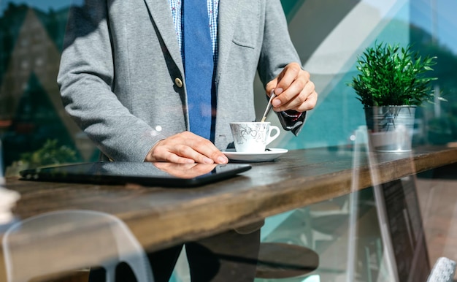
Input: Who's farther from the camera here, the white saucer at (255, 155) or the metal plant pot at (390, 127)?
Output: metal plant pot
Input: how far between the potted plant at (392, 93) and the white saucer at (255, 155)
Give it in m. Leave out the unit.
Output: 0.48
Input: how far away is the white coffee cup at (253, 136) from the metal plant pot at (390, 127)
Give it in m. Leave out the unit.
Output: 0.42
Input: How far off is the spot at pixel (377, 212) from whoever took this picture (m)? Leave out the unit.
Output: 1.73
